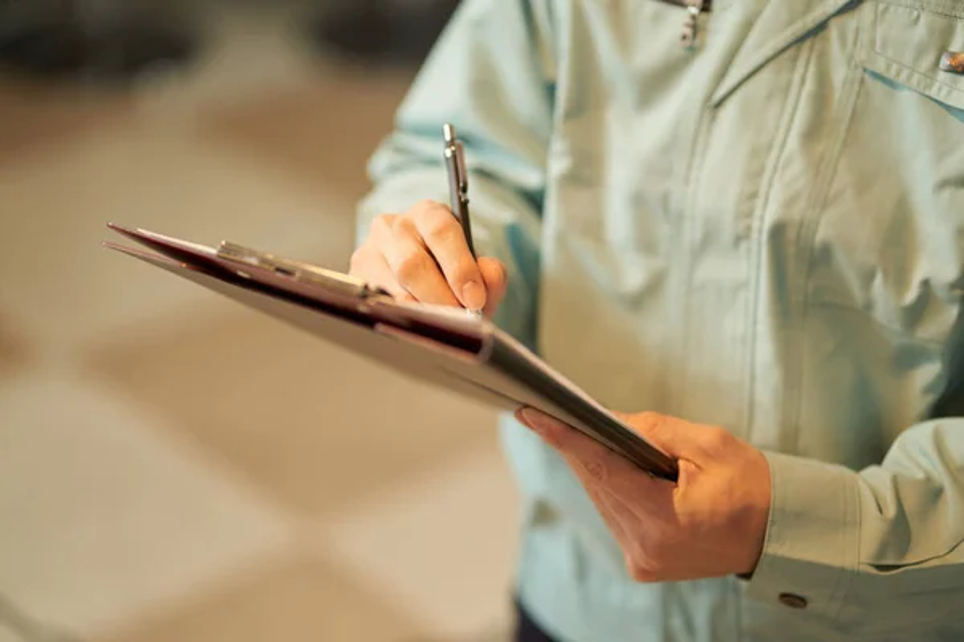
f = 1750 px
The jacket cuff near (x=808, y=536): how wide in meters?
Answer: 0.048 m
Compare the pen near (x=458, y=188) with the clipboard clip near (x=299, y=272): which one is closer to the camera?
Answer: the clipboard clip
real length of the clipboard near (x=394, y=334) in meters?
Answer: 0.279 m
